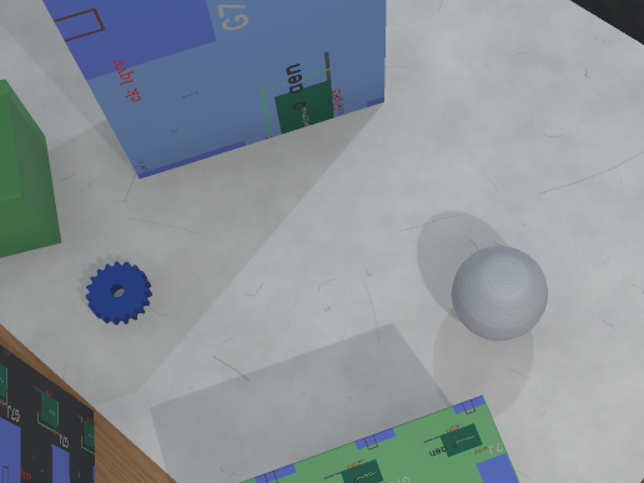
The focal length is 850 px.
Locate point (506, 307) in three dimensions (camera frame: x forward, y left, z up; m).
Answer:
(0.477, -0.104, -0.037)

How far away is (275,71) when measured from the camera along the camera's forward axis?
20.66 inches

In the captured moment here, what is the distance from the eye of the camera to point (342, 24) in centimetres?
50.5

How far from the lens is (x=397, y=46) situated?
2.015ft

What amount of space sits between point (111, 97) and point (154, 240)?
105 mm

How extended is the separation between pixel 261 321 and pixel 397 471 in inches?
6.10

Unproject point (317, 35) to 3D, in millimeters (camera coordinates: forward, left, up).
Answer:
(507, 2, 121)

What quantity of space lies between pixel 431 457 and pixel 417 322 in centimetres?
12.5

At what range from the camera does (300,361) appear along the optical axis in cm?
52.4

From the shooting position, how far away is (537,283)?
483mm

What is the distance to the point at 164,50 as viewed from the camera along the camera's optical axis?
476 millimetres

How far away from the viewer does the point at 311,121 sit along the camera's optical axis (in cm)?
58.7

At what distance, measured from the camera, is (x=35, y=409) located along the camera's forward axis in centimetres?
42.4

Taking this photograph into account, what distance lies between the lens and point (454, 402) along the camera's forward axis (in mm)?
508

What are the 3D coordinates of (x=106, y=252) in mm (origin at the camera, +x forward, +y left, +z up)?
(561, 141, -8)
